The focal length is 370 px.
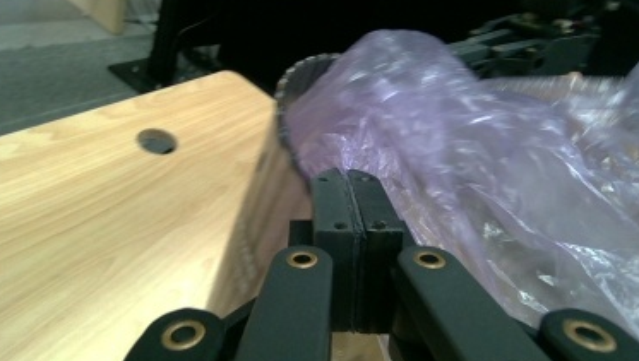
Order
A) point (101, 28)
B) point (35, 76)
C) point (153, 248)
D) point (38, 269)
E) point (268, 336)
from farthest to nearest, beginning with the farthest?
point (101, 28) > point (35, 76) > point (153, 248) > point (38, 269) > point (268, 336)

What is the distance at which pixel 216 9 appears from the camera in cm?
152.5

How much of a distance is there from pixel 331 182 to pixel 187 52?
172.3 centimetres

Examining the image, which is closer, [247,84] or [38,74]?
[247,84]

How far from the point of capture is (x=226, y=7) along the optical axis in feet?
4.90

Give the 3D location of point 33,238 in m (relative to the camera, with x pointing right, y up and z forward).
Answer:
(-0.251, -0.051, 0.318)

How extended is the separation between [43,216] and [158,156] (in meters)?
0.14

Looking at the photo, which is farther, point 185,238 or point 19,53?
point 19,53

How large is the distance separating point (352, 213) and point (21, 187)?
39.1cm

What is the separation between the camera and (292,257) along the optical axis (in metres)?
0.07

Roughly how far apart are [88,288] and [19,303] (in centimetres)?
4.6

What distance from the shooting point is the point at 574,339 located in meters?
0.05

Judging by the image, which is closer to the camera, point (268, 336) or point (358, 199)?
point (268, 336)

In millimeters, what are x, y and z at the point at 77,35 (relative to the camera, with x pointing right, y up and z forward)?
(-1099, 663, 1650)

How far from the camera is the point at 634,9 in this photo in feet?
2.91

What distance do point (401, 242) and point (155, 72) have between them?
175.7 cm

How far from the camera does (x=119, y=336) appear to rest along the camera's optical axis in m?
0.29

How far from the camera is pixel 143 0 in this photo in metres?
1.83

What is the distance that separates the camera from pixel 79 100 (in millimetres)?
1364

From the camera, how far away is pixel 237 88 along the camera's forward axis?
638mm

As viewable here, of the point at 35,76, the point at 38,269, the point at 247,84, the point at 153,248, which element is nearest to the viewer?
the point at 38,269

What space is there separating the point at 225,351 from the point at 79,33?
206.1 cm

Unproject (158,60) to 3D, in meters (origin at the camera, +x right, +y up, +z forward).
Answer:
(-0.690, 0.513, 1.567)
